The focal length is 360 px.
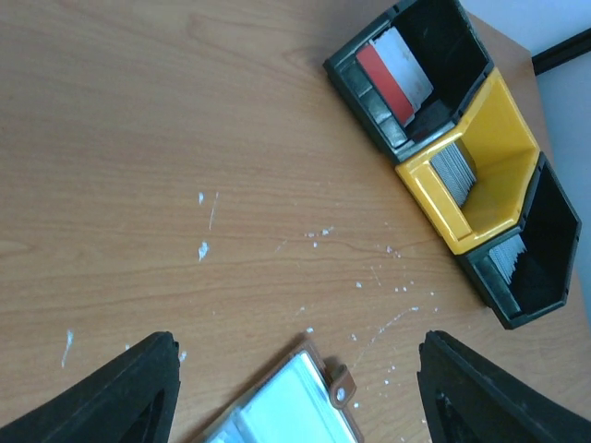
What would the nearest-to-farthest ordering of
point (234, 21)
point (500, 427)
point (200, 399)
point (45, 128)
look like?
point (500, 427), point (45, 128), point (200, 399), point (234, 21)

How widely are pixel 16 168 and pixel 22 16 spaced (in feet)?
0.319

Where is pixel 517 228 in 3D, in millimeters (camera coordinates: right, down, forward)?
(230, 6, 366)

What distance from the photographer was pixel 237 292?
265 mm

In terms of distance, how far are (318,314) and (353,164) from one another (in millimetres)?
151

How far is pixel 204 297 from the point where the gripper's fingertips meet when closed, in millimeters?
168

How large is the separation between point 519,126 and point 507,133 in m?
0.014

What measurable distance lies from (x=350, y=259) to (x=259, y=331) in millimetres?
112

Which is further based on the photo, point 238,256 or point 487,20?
point 487,20

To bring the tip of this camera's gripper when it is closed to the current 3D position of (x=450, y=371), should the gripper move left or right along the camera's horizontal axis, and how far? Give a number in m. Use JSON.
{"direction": "right", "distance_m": 0.033}

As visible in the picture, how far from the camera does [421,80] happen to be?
0.424 m

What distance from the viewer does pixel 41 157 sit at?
210 millimetres

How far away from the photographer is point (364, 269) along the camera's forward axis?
1.116ft

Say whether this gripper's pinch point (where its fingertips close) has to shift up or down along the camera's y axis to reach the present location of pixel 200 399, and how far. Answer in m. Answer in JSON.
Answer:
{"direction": "down", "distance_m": 0.081}

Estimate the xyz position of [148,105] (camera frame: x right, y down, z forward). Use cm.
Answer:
(-10.2, -8.2, 25.3)

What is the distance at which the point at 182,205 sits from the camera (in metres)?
0.253

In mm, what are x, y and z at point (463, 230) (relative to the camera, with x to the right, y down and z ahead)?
(177, 8, 372)

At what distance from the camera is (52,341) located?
19.7cm

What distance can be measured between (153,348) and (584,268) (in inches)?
31.74

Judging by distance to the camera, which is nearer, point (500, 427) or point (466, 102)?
point (500, 427)

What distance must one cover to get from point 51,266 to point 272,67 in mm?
236

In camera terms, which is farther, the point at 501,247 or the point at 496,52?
the point at 496,52

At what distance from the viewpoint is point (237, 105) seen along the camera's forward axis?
29.5cm

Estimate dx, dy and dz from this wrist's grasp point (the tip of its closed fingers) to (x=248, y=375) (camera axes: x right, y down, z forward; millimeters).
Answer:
(-33, 74, 162)

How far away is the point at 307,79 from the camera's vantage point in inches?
13.59

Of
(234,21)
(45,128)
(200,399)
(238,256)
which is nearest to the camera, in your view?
(45,128)

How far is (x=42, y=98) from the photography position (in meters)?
0.216
